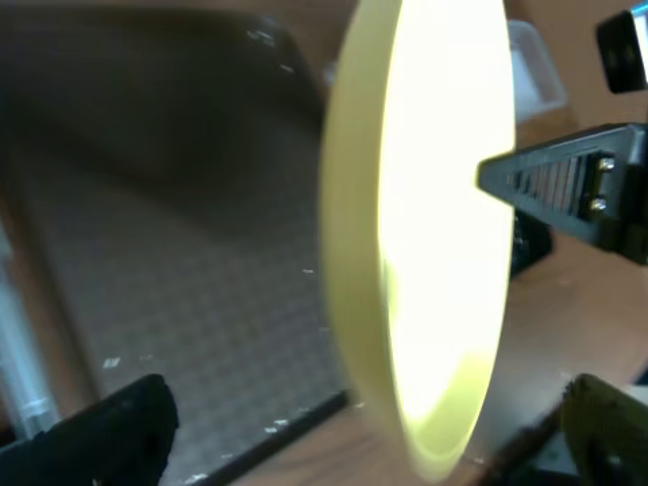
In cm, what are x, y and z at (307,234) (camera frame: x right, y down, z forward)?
(-1.6, -0.9, 44.2)

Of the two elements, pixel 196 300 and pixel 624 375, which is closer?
pixel 196 300

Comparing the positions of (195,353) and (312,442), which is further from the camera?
(312,442)

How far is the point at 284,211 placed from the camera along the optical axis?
0.436m

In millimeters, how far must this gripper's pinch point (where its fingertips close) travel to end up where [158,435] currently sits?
44

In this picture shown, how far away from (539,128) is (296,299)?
1.864ft

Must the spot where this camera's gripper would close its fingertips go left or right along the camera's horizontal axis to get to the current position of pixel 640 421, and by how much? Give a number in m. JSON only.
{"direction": "right", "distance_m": 0.043}

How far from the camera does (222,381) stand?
0.364 metres

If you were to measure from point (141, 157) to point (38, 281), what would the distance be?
0.409 feet

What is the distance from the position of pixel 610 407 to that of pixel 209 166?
1.257 ft

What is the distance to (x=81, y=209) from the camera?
0.348 meters

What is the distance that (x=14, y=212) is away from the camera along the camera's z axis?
1.061 ft

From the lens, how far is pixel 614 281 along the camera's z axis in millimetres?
737

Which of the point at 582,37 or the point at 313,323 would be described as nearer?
the point at 313,323

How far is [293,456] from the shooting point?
0.378m

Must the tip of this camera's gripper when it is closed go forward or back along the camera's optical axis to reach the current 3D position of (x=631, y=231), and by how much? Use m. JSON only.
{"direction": "forward", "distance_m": 0.108}

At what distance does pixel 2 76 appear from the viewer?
347mm

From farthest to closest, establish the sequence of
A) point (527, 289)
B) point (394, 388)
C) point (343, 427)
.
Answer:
point (527, 289) → point (343, 427) → point (394, 388)

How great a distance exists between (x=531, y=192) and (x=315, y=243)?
9.95 inches

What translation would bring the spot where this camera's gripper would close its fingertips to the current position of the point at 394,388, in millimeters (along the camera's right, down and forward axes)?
(13, 9, 34)

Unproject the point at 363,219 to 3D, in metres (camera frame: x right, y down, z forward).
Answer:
(0.011, -0.007, 0.121)

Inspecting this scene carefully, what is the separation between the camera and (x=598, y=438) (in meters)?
0.076

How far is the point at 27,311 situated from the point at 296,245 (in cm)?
21.6

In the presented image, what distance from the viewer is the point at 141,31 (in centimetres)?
41.1

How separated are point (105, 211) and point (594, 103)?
0.851 meters

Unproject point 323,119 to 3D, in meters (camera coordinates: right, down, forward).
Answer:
(0.000, -0.138, 0.494)

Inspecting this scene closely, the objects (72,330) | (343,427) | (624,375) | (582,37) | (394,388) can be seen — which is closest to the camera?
(394,388)
